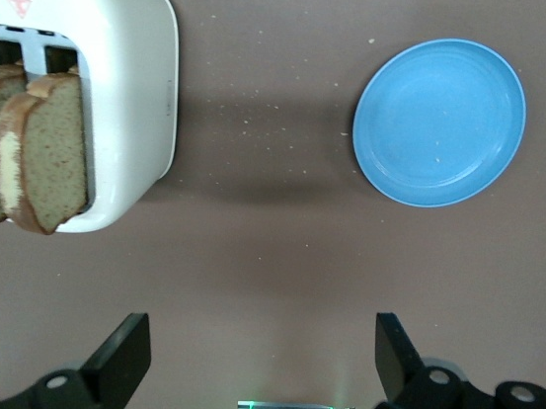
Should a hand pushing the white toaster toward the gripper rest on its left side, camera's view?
yes
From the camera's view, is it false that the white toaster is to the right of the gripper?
yes
